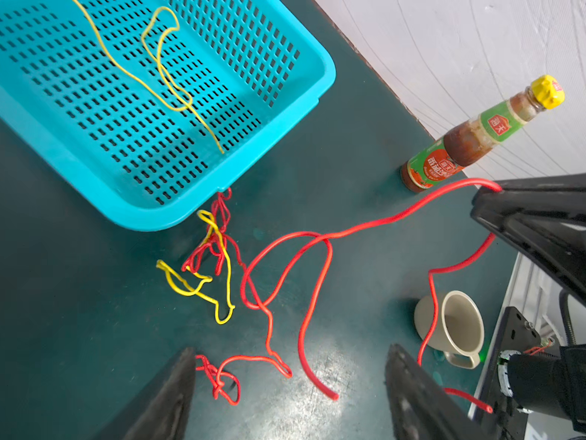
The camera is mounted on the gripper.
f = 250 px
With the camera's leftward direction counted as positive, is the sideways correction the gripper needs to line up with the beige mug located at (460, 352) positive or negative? Negative
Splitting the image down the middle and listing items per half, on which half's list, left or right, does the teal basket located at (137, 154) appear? Left
